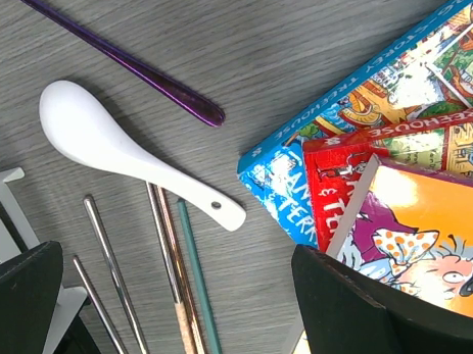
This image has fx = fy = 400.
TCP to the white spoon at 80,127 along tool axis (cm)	8.8
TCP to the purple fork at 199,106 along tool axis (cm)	9.4
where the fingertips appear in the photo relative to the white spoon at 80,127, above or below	below
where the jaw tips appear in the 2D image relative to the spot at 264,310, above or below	above
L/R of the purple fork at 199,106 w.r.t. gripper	right
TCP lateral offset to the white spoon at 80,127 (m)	left: 0.053
